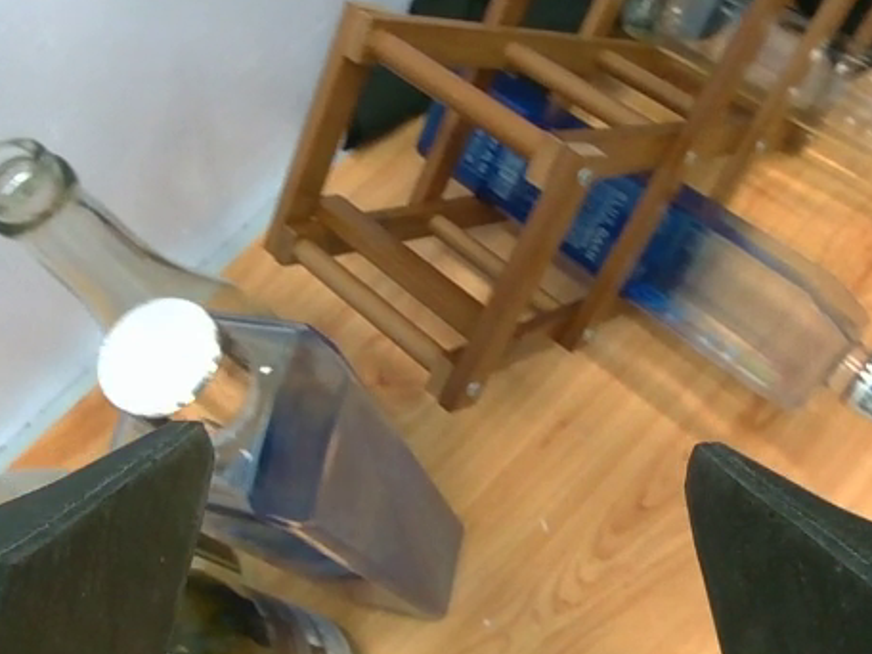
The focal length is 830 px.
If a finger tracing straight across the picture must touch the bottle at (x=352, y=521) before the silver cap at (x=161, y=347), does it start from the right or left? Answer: Right.
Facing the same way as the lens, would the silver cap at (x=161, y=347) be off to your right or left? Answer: Left.
